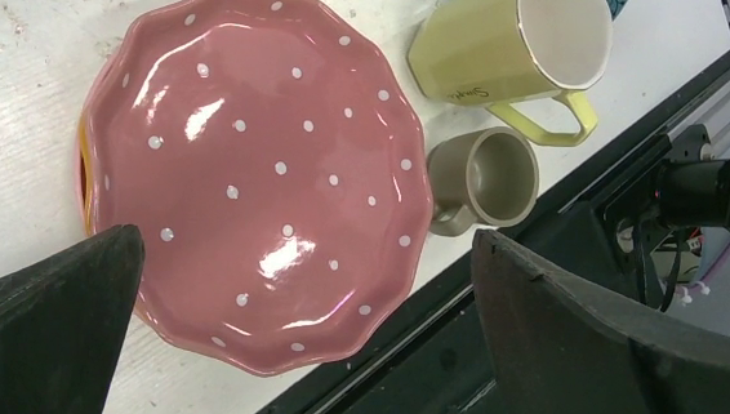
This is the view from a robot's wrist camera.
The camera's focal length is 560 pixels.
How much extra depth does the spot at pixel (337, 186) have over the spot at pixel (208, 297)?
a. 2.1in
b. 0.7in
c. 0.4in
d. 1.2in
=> a.
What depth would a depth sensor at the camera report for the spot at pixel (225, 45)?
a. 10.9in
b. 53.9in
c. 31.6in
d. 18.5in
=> a.
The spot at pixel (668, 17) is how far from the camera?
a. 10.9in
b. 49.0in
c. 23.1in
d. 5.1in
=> c.
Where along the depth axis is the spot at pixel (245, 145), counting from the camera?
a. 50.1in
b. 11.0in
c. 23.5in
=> b.
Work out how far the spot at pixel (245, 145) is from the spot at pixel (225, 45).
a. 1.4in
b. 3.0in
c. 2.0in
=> c.
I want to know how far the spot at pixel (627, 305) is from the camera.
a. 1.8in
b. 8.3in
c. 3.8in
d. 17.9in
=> c.
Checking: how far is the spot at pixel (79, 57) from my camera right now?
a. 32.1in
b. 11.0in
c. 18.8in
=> b.
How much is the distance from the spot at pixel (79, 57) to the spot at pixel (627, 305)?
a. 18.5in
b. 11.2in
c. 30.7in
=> b.
